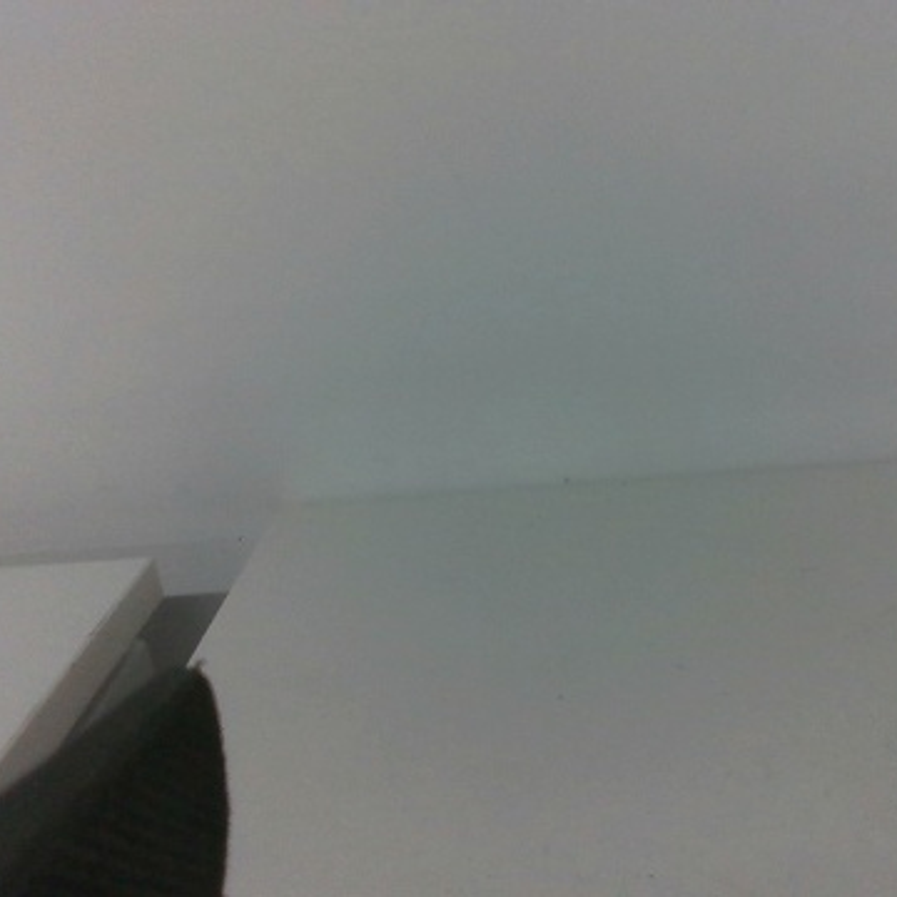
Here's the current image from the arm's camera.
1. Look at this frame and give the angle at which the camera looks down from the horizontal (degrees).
22
